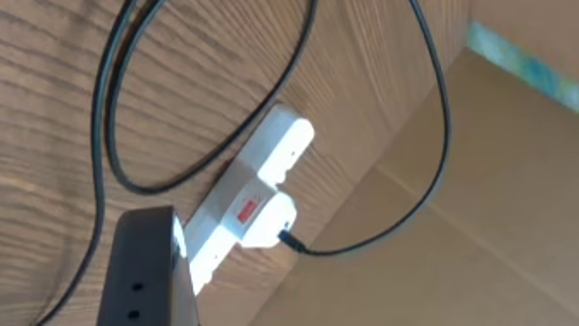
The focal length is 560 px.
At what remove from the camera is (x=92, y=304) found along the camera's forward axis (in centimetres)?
40.0

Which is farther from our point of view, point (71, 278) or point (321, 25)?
point (321, 25)

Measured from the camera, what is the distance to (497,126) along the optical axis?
2.577 feet

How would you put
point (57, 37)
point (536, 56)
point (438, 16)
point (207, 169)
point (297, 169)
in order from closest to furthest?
point (57, 37) → point (207, 169) → point (297, 169) → point (438, 16) → point (536, 56)

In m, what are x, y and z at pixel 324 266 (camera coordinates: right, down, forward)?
(0.050, 0.150, 0.810)

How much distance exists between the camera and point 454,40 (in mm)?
751

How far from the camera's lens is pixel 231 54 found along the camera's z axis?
1.155 feet

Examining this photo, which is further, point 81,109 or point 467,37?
point 467,37

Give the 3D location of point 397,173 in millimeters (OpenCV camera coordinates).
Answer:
(152, 16, 813)

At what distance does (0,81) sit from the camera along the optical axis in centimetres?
22.3

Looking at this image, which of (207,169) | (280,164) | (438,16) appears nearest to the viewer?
(207,169)

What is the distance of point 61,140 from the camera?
0.894 ft

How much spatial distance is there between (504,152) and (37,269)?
0.638 m

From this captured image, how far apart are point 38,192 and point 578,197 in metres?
0.678

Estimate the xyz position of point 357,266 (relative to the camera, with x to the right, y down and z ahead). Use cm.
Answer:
(9.5, 14.8, 79.9)

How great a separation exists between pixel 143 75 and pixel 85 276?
0.512 feet

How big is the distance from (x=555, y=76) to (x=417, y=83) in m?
0.166

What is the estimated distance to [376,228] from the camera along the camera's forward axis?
2.629 ft

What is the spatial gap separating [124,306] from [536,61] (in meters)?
0.722

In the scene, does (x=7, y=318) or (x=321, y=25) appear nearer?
(x=7, y=318)

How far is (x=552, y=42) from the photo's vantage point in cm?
66.2

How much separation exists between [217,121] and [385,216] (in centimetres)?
46.7

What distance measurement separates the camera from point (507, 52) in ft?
2.491
